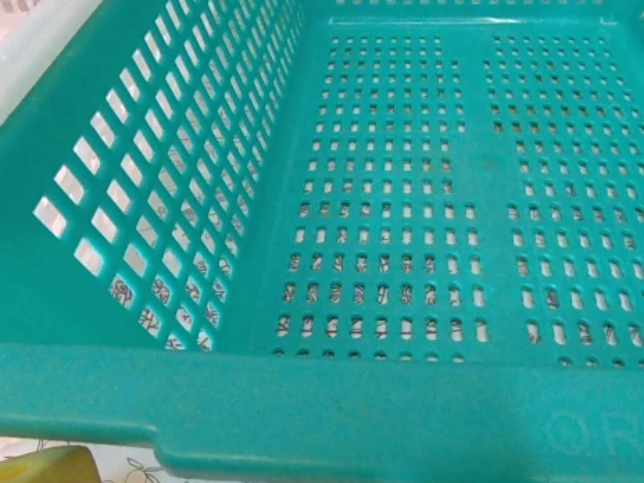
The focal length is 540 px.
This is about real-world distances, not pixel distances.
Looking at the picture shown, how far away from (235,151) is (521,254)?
12.0 cm

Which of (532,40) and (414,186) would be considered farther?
(532,40)

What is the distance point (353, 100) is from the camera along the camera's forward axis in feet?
0.959

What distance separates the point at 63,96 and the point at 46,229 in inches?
1.29

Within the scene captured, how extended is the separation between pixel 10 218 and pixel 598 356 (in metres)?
0.174

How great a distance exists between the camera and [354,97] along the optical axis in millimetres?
294

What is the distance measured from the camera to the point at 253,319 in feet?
0.654

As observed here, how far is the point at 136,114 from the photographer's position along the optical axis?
0.157 m

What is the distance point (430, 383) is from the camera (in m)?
0.065

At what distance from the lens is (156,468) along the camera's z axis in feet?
0.556

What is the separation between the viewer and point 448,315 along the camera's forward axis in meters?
0.195

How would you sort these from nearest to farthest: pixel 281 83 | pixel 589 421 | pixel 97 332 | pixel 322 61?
pixel 589 421
pixel 97 332
pixel 281 83
pixel 322 61

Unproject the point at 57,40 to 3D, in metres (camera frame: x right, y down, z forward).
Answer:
(-0.061, -0.046, 0.131)

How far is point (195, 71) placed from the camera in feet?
0.640

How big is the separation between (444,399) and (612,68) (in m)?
0.300

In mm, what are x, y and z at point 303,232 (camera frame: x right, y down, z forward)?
(-8, -4, 232)

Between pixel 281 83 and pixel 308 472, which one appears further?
pixel 281 83

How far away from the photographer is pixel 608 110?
0.269 m

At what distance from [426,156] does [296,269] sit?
9.0 centimetres

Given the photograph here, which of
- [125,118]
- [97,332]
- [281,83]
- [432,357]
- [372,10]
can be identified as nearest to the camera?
[97,332]

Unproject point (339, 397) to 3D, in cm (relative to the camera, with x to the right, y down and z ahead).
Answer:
(0.2, 1.9, 6.5)

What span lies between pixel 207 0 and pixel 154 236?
0.101 meters

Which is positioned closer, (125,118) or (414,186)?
(125,118)
